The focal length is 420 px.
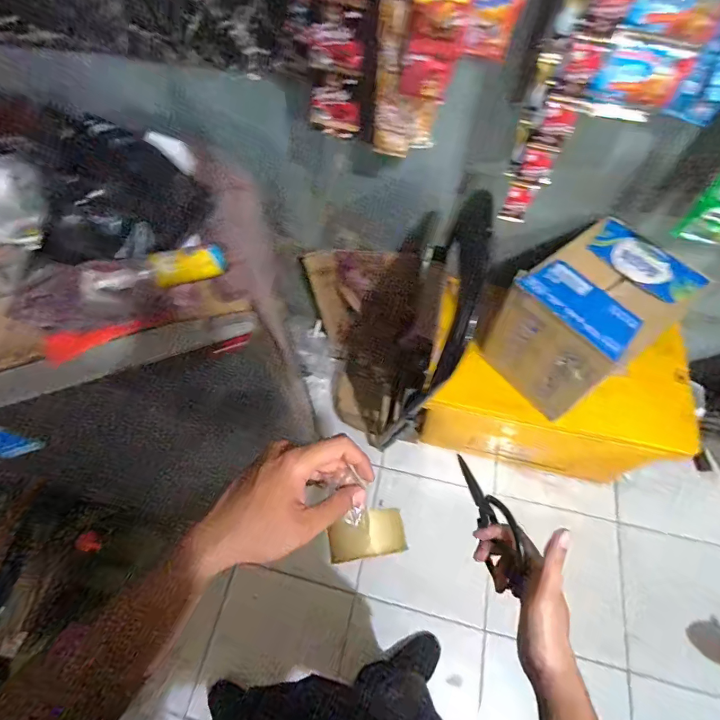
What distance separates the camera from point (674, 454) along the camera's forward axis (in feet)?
4.08

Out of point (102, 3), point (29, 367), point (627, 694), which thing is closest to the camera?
point (29, 367)

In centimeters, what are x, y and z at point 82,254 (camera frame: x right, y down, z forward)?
(-38.8, -14.9, 57.1)

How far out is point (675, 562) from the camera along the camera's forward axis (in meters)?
1.35

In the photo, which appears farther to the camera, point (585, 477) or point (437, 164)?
point (585, 477)

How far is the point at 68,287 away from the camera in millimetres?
575

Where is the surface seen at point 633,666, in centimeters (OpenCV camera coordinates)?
(78.4, 87.2, 126.4)

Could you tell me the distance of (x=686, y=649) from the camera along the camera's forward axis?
4.216 feet

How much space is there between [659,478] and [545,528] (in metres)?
0.49

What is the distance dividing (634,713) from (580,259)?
1268 millimetres

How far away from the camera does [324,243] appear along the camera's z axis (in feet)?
4.50

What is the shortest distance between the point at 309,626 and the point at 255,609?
180 mm

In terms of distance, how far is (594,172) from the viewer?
3.244 ft

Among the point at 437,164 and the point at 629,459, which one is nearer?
the point at 437,164

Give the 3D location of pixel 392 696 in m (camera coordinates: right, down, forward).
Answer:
(0.047, 0.488, 0.642)

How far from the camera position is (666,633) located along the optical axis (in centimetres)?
130.4

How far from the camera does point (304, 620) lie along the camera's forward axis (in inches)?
53.63

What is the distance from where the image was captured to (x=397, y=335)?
1467mm

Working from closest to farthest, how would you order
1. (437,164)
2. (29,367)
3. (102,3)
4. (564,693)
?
(564,693) → (29,367) → (102,3) → (437,164)

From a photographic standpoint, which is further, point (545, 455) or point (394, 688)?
point (545, 455)

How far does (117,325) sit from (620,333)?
2.981ft

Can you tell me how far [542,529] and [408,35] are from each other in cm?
146.5

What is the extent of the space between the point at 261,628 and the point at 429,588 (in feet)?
1.75
